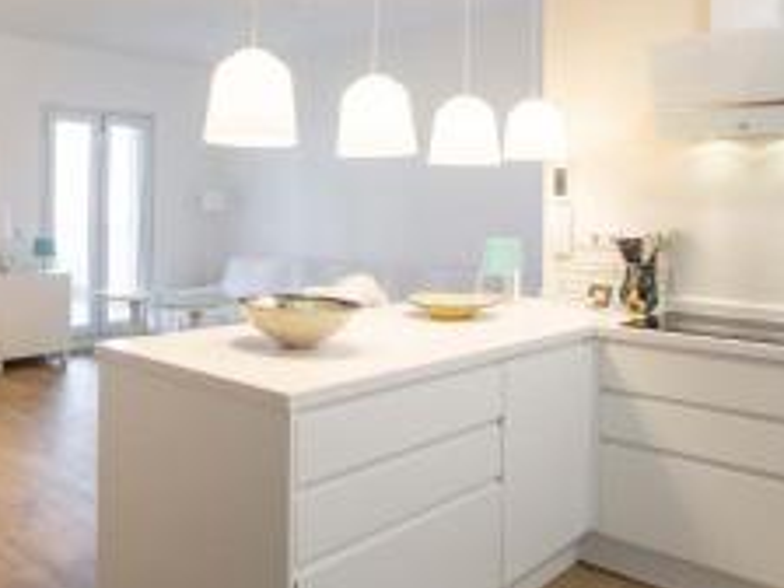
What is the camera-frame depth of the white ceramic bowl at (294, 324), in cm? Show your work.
Edge pixels: (243, 306), (359, 306)
Physical size across the line of sight ≈ 30.8 cm
Size in the image = 359 - 243 = 116 px
Focal length ≈ 790 px
Depth = focal length * physical size / size in the image = 790 * 30.8 / 116 = 209.8 cm
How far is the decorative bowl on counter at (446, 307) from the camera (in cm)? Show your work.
Edge pixels: (408, 302), (495, 304)
Physical size across the line of sight ≈ 30.3 cm
Size in the image = sqrt((495 - 408)^2 + (304 - 302)^2) = 87 px
Depth = focal length * physical size / size in the image = 790 * 30.3 / 87 = 275.1 cm
